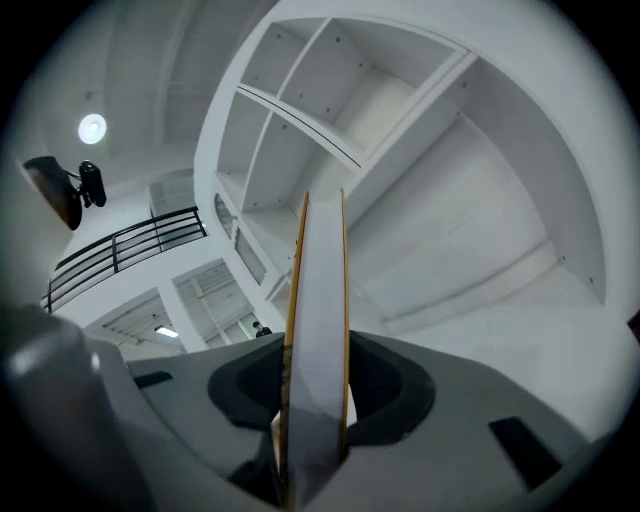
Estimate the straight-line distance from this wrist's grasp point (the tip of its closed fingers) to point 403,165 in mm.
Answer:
412

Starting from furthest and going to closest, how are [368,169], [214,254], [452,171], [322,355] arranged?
[214,254], [452,171], [368,169], [322,355]

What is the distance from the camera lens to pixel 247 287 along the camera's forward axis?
1713mm

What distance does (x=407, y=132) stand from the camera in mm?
181

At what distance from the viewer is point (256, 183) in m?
0.495

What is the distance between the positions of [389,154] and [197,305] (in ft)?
12.985

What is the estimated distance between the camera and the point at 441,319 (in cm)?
44.2

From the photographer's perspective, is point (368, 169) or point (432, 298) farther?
point (432, 298)

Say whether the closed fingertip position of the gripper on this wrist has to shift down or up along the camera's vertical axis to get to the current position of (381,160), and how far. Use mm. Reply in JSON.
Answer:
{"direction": "up", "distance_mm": 214}

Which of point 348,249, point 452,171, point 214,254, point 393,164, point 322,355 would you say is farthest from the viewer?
point 214,254

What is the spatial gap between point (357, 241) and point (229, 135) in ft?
2.403

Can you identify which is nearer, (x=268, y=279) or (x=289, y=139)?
(x=289, y=139)

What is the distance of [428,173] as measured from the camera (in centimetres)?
34.9

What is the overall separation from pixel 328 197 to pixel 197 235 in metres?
2.695

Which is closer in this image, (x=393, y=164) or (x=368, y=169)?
(x=368, y=169)

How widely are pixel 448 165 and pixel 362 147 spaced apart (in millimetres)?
251

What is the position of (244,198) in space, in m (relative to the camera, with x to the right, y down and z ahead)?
(-0.292, -0.216, 0.517)

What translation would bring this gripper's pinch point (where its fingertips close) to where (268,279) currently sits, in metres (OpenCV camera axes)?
(-0.206, 0.044, 0.478)

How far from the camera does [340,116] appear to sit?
1.364ft

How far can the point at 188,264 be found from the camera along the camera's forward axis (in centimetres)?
170.3

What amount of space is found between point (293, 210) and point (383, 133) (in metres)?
0.580

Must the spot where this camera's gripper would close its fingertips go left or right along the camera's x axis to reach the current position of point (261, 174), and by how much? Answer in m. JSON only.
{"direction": "left", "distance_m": 0.204}

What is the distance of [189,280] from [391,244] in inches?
113.53

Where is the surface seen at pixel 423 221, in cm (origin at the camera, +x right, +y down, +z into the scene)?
(31.4, -10.5, 40.7)

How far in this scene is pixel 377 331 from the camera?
0.588m

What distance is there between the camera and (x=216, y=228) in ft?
5.783

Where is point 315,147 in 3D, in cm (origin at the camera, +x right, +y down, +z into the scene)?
(-2.3, -42.3, 51.6)
